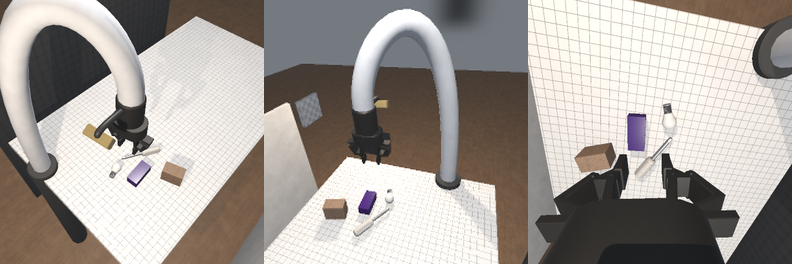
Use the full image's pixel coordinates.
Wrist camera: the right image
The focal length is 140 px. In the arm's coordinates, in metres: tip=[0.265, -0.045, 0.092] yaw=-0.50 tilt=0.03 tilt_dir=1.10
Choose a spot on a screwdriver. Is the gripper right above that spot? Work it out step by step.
Screwdriver: at (650, 161)
Going straight down, the gripper lands at: (648, 120)
Gap right in the picture: about 0.001 m
Gap up in the picture: about -0.087 m
Picture right, in the arm's axes = (cos(yaw), sin(yaw)) = (cos(-0.50), sin(-0.50)) = (0.878, -0.479)
Picture up, in the arm's axes = (-sin(yaw), cos(yaw)) = (0.479, 0.878)
Move = gap right * picture right + gap up * picture up = 0.001 * (0.878, -0.479) + (-0.087) * (0.479, 0.878) = (-0.041, -0.077) m
New position = tip + move = (0.265, -0.045) + (-0.041, -0.077) = (0.224, -0.122) m
Distance to move = sqrt((-0.041)^2 + (-0.077)^2) = 0.087 m
Lined up (within 0.02 m)? 0.087 >= 0.02, so no
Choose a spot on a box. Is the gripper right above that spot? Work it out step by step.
Box: at (596, 157)
Going straight down, the gripper lands at: (648, 120)
Gap right in the picture: about -0.104 m
Gap up in the picture: about -0.058 m
Picture right, in the arm's axes = (cos(yaw), sin(yaw)) = (cos(-0.50), sin(-0.50)) = (0.878, -0.479)
Picture up, in the arm's axes = (-sin(yaw), cos(yaw)) = (0.479, 0.878)
Move = gap right * picture right + gap up * picture up = -0.104 * (0.878, -0.479) + (-0.058) * (0.479, 0.878) = (-0.119, -0.001) m
New position = tip + move = (0.265, -0.045) + (-0.119, -0.001) = (0.146, -0.046) m
Distance to move = sqrt((-0.119)^2 + (-0.001)^2) = 0.119 m
Lined up (within 0.02 m)? 0.119 >= 0.02, so no
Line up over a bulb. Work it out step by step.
Bulb: at (668, 117)
Going straight down, the gripper lands at: (648, 120)
Gap right in the picture: about 0.039 m
Gap up in the picture: about 0.012 m
Picture right, in the arm's axes = (cos(yaw), sin(yaw)) = (cos(-0.50), sin(-0.50)) = (0.878, -0.479)
Picture up, in the arm's axes = (-sin(yaw), cos(yaw)) = (0.479, 0.878)
Move = gap right * picture right + gap up * picture up = 0.039 * (0.878, -0.479) + 0.012 * (0.479, 0.878) = (0.040, -0.008) m
New position = tip + move = (0.265, -0.045) + (0.040, -0.008) = (0.305, -0.053) m
Distance to move = sqrt(0.040^2 + (-0.008)^2) = 0.041 m
Lined up already (within 0.02 m)? 0.041 >= 0.02, so no
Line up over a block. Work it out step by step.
Block: at (636, 132)
Going straight down, the gripper lands at: (648, 120)
Gap right in the picture: about -0.026 m
Gap up in the picture: about -0.015 m
Picture right, in the arm's axes = (cos(yaw), sin(yaw)) = (cos(-0.50), sin(-0.50)) = (0.878, -0.479)
Picture up, in the arm's axes = (-sin(yaw), cos(yaw)) = (0.479, 0.878)
Move = gap right * picture right + gap up * picture up = -0.026 * (0.878, -0.479) + (-0.015) * (0.479, 0.878) = (-0.030, -0.001) m
New position = tip + move = (0.265, -0.045) + (-0.030, -0.001) = (0.235, -0.046) m
Distance to move = sqrt((-0.030)^2 + (-0.001)^2) = 0.030 m
Lined up already (within 0.02 m)? 0.030 >= 0.02, so no
